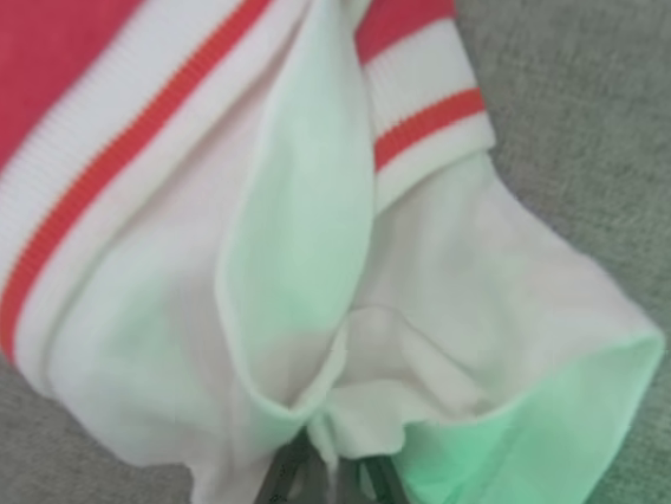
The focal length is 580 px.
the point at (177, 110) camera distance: 8cm
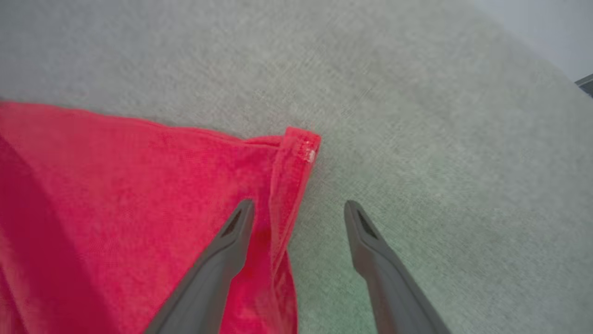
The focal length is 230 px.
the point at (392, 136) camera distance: 14cm
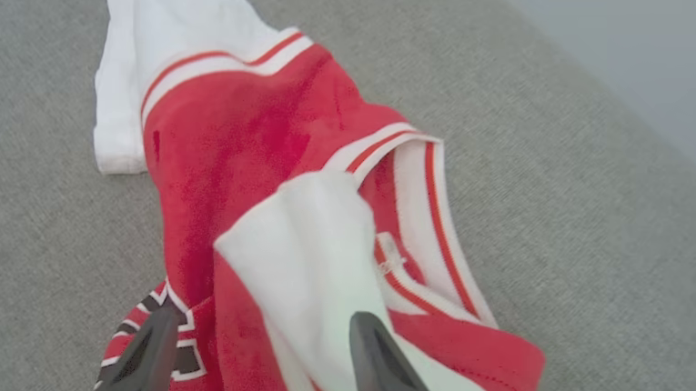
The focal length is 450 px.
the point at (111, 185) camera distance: 19cm
